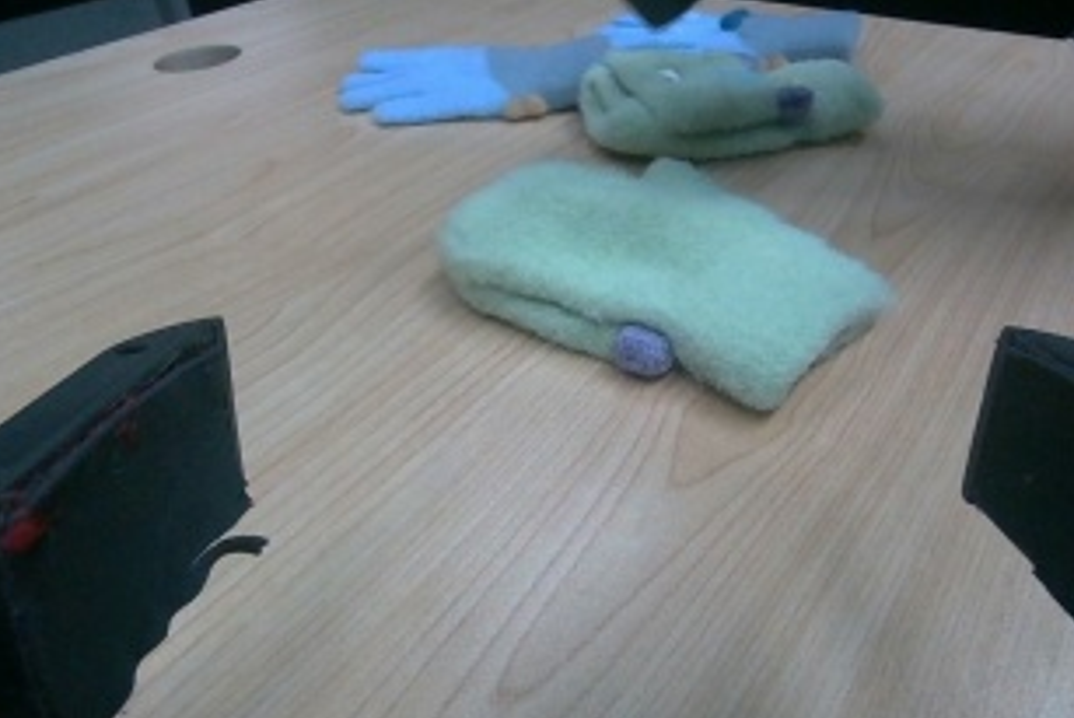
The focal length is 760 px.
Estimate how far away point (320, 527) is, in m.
0.162
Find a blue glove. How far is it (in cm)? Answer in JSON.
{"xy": [421, 85], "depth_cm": 35.8}
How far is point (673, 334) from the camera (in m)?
0.187
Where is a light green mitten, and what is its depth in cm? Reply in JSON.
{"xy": [631, 264], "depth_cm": 20.4}
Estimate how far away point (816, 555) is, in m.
0.150
